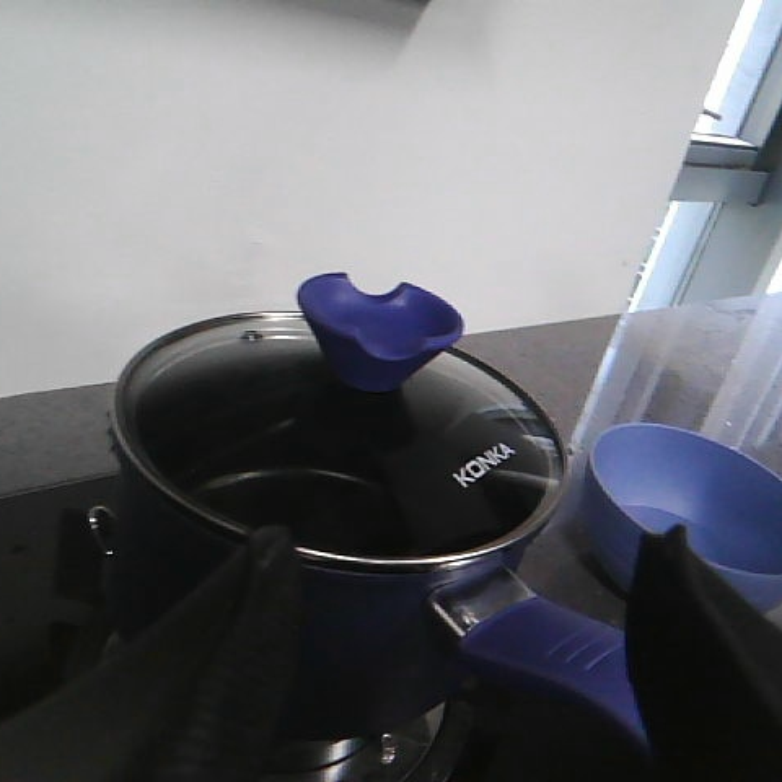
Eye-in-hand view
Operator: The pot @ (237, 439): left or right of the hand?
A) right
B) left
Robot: B)
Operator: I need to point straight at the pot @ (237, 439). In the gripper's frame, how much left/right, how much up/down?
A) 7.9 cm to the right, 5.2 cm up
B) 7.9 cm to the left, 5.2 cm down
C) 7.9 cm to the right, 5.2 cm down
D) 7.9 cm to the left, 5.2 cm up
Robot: B)
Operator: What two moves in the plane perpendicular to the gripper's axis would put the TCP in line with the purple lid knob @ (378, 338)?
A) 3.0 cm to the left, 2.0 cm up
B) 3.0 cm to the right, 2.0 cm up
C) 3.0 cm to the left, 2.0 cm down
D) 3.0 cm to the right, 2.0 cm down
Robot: C)
